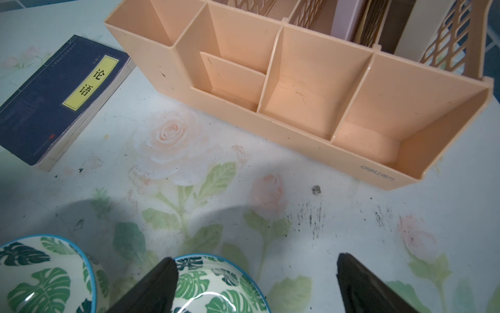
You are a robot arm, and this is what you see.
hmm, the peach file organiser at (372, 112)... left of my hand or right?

right

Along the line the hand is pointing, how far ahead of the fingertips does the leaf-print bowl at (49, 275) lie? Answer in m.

0.043 m

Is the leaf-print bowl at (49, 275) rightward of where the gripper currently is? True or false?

false

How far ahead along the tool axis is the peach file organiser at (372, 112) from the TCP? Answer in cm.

13.5 cm

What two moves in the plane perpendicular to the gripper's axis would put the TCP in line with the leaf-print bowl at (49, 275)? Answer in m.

left by 0.200 m, down by 0.082 m

